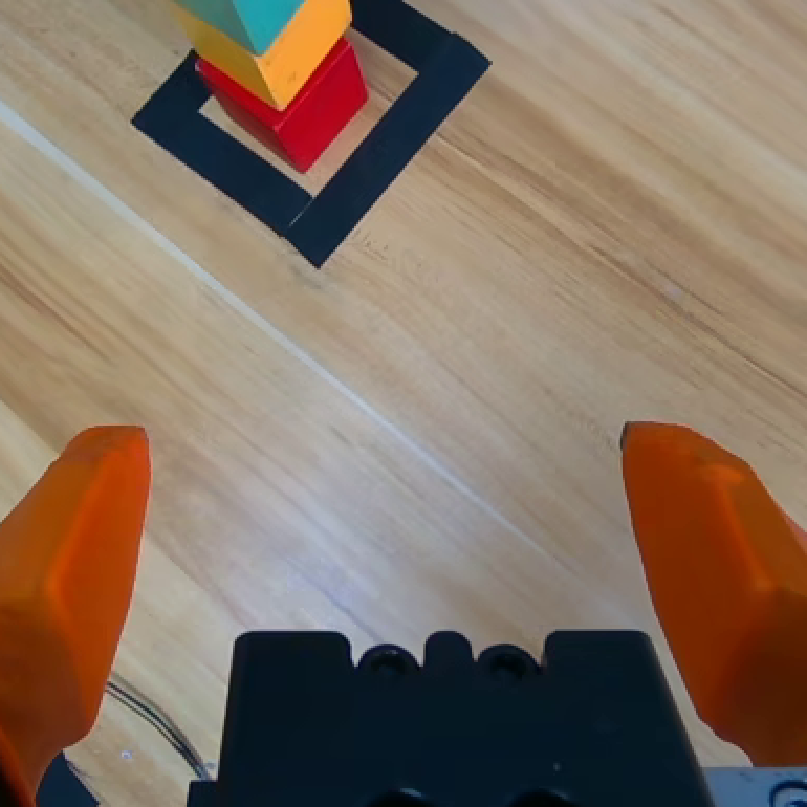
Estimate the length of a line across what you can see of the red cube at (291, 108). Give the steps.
Real size: about 4.9 cm
Opposite edges: (234, 117), (365, 98)
Size in pixels = sqrt((365 - 234)^2 + (117 - 98)^2) = 132 px
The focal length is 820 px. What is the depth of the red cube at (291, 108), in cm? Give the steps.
Depth = focal length * real size / size in pixels = 820 * 4.9 / 132 = 30.4 cm
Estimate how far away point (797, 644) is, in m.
0.099
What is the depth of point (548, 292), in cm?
29.6
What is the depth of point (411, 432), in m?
0.298
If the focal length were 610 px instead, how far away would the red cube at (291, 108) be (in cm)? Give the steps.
Depth = focal length * real size / size in pixels = 610 * 4.9 / 132 = 22.6 cm
